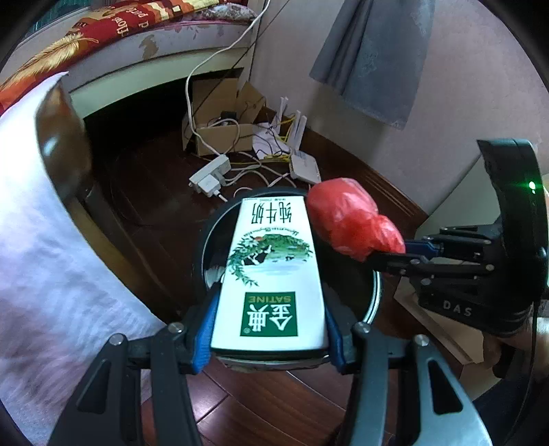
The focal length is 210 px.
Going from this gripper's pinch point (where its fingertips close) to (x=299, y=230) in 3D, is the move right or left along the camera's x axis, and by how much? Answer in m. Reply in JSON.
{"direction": "right", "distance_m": 0.020}

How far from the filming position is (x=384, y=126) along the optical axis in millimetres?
572

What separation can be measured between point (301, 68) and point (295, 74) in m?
0.039

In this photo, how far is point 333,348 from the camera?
2.84 inches

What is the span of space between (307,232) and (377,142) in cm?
69.5

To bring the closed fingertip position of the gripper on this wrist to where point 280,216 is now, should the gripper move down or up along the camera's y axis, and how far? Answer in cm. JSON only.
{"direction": "up", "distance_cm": 4.7}

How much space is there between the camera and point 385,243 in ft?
0.485

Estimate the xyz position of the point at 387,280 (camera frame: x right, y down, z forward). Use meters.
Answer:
(0.349, 0.137, 0.539)

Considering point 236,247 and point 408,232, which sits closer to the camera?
point 236,247

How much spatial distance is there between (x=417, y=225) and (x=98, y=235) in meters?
0.904

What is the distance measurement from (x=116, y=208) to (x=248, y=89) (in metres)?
0.650

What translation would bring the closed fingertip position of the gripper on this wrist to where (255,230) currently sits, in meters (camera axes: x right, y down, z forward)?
(-0.009, -0.037, 0.007)

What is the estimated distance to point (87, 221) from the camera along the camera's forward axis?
0.073m

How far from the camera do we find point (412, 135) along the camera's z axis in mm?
517

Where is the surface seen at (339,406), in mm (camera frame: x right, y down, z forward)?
(160, 389, 335)

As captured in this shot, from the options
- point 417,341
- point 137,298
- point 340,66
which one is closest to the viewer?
point 417,341

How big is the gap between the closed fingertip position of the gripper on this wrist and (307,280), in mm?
35

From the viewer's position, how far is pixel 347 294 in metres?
0.288

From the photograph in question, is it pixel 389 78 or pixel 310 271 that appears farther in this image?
pixel 389 78

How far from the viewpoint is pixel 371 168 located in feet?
2.302

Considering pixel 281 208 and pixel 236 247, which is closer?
pixel 236 247

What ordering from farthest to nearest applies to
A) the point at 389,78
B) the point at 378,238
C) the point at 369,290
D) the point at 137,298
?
the point at 389,78
the point at 369,290
the point at 378,238
the point at 137,298

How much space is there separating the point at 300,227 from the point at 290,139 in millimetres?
678

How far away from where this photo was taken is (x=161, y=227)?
507mm

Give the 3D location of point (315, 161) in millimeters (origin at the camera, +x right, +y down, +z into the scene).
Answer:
(173, -266, 729)

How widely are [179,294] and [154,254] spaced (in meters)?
0.126

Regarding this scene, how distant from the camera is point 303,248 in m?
0.122
